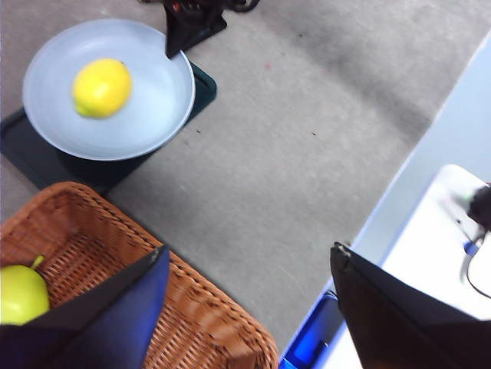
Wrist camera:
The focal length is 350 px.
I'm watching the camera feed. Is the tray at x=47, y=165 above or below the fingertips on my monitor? Above.
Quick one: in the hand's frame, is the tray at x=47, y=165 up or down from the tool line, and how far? Down: 0.059m.
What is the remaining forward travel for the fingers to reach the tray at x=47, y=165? 0.304m.
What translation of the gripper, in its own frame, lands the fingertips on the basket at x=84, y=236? Left: 0.191m / down: 0.124m / forward: 0.241m.
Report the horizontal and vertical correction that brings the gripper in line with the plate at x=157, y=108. Left: 0.130m / up: 0.002m.
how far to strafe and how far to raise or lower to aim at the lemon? Left: 0.184m / up: 0.032m.
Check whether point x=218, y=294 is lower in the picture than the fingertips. Yes.
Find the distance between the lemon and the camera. 0.430m.
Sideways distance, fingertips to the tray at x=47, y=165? Left: 0.255m.
